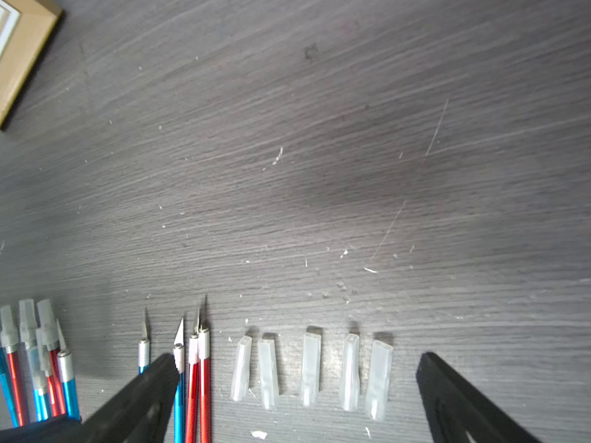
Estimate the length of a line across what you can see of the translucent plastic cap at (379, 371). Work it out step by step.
True size ≈ 4.9 cm
Edges: (373, 419), (383, 342)
Size in pixels = √((383 − 373)² + (419 − 342)²) = 78 px
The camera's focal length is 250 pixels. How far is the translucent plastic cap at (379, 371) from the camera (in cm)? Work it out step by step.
Distance = focal length × true size ÷ size in pixels = 250 × 4.9 ÷ 78 = 15.7 cm
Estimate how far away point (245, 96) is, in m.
0.168
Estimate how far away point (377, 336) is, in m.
0.153
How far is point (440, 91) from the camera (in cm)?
13.1
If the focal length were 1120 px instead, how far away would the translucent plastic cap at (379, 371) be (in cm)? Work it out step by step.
Distance = focal length × true size ÷ size in pixels = 1120 × 4.9 ÷ 78 = 70.4 cm
